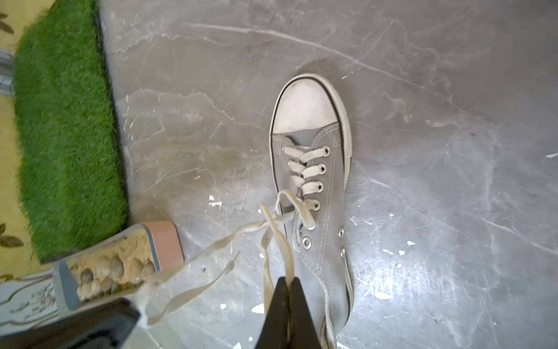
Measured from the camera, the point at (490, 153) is 7 in away.
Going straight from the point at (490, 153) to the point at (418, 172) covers 2 in.
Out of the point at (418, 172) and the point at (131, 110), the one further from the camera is the point at (131, 110).
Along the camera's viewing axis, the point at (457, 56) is 7 in out.
